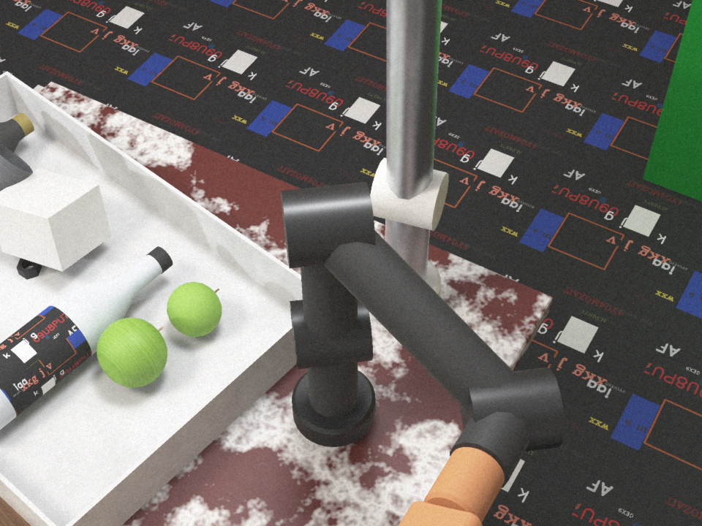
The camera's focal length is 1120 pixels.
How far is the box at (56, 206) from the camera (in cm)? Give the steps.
Real size: about 11.7 cm
Opposite edges: (41, 265), (65, 175)
Size in the image = sqrt((65 - 41)^2 + (265 - 175)^2) = 93 px
Distance = focal length * real size / size in the image = 1120 * 11.7 / 93 = 140.9 cm
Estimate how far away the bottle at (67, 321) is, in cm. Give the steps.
Real size: about 7.4 cm
Opposite edges: (53, 303), (93, 353)
Size in the image = sqrt((93 - 53)^2 + (353 - 303)^2) = 64 px
Distance = focal length * real size / size in the image = 1120 * 7.4 / 64 = 129.5 cm
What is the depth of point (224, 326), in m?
1.36
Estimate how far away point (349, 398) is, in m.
1.23
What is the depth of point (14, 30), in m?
2.68
